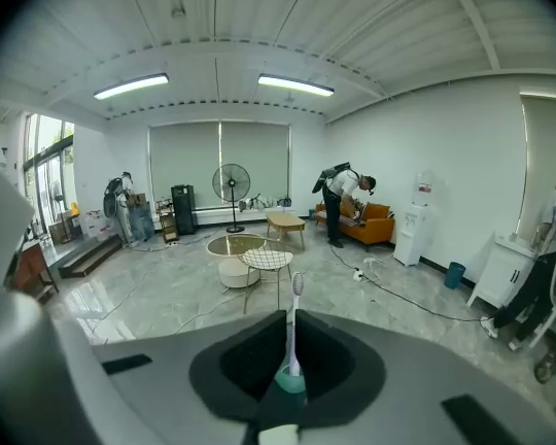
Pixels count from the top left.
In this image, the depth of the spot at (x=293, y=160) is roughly 3.87 meters.
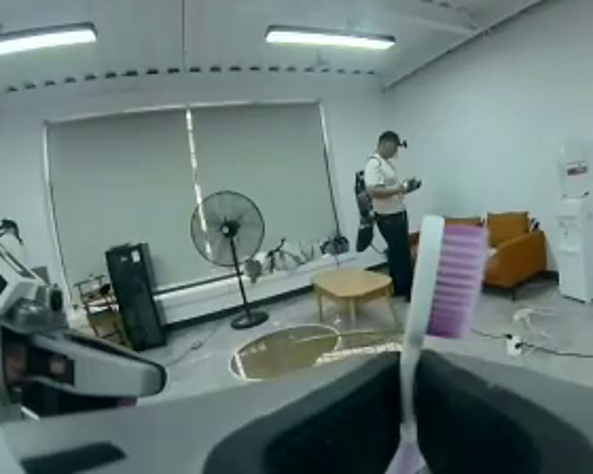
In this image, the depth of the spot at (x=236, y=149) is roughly 4.00 meters.
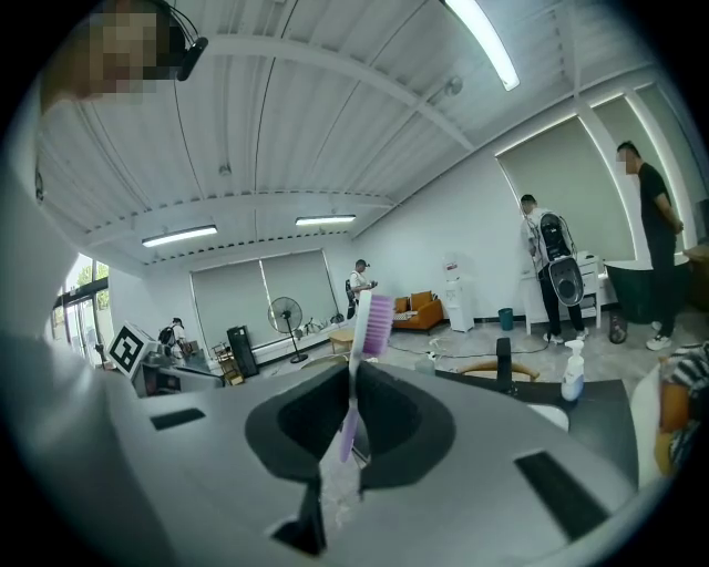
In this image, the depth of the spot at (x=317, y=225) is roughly 3.85 meters.
